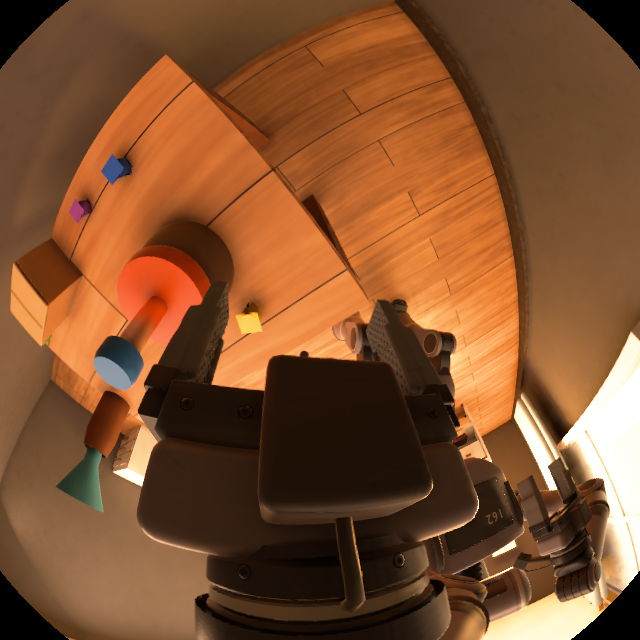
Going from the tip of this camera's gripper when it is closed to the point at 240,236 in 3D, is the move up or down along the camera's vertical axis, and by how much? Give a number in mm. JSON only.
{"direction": "up", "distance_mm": 84}

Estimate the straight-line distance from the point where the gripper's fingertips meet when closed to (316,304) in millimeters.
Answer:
151

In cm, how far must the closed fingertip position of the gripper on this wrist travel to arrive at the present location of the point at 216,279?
11.9

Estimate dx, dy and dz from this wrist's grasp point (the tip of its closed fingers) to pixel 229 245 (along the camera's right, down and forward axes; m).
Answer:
(-0.089, -0.075, 0.095)

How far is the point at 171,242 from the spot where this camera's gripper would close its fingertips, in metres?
0.149

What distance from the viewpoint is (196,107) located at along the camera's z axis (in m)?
0.156

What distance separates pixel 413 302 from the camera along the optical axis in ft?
4.167

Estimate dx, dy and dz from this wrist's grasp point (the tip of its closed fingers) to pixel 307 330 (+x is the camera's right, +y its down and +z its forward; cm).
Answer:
(-0.5, 2.2, 17.4)

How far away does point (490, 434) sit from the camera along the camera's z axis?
2682mm

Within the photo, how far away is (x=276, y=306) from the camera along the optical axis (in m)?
0.305

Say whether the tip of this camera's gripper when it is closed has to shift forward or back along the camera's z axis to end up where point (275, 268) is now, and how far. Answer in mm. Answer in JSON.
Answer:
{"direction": "forward", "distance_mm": 117}

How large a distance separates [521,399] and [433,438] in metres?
2.360

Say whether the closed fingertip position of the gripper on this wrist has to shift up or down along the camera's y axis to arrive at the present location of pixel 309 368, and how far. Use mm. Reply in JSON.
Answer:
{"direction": "down", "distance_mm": 18}

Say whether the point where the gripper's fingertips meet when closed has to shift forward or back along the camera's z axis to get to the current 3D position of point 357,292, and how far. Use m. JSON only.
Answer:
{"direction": "forward", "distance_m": 0.144}

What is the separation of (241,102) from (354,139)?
47.7 cm

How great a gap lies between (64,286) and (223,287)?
0.305 meters

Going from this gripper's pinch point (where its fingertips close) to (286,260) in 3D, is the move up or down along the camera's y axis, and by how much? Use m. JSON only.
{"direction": "up", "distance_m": 0.060}

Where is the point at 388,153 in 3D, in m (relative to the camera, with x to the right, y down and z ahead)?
(0.282, -0.684, 0.819)

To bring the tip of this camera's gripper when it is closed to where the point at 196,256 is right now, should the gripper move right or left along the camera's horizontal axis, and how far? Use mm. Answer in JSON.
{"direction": "left", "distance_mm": 104}

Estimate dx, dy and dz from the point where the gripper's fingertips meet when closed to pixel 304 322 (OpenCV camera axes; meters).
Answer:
(-0.009, 0.011, 0.165)
